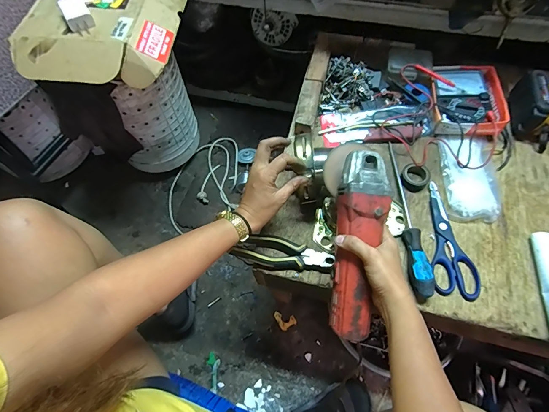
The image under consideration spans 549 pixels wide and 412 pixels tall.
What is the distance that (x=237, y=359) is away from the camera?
0.777m

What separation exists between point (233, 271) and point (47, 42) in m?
0.628

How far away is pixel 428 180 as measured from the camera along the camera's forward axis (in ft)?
1.929

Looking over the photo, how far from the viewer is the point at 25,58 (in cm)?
53.5

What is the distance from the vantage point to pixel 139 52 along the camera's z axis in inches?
21.59

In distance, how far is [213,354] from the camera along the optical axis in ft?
2.558

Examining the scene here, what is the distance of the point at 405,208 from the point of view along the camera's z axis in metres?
0.575

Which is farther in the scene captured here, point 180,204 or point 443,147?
point 180,204

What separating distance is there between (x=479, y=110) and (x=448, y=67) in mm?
135

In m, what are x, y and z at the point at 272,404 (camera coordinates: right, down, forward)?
(-0.004, 0.452, 0.732)

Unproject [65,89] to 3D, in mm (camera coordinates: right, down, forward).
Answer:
(-392, -217, 600)

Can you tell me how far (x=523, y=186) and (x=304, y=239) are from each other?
1.382 ft

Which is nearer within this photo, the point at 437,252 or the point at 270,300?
the point at 437,252

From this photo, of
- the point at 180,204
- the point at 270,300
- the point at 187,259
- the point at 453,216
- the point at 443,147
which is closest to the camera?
the point at 187,259

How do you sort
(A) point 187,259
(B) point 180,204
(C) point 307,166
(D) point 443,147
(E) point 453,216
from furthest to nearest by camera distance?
1. (B) point 180,204
2. (D) point 443,147
3. (E) point 453,216
4. (C) point 307,166
5. (A) point 187,259

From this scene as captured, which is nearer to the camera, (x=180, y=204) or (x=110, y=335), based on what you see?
(x=110, y=335)

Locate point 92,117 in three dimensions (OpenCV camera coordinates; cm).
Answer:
(-39.3, -19.2, 69.3)

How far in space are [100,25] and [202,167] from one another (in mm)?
518

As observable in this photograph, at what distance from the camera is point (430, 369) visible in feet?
1.102

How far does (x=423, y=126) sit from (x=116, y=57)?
0.588 m

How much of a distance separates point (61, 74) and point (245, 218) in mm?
394

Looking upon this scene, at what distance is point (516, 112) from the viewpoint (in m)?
0.641

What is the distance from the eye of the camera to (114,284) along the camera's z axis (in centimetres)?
36.7
